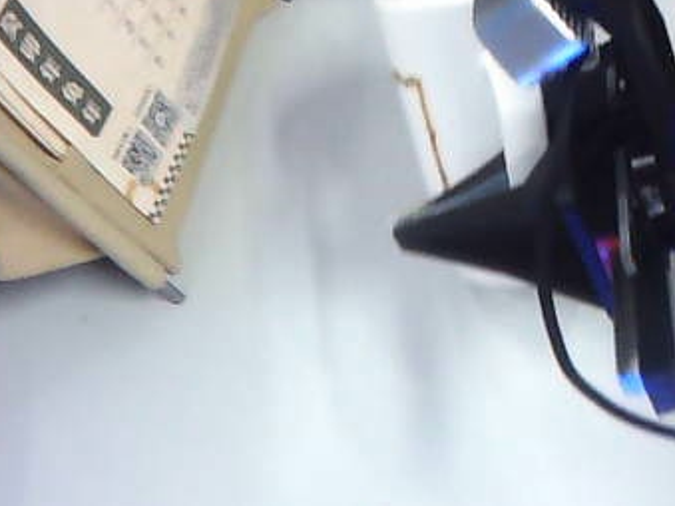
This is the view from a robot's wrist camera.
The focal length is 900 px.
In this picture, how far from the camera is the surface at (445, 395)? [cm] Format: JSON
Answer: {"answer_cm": 38.5}
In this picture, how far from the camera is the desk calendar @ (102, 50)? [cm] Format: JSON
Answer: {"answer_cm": 36.1}
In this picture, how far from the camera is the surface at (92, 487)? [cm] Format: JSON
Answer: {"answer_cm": 37.1}
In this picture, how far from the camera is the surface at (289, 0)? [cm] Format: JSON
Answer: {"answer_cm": 49.5}
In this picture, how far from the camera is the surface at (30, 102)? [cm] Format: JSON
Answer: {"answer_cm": 33.1}
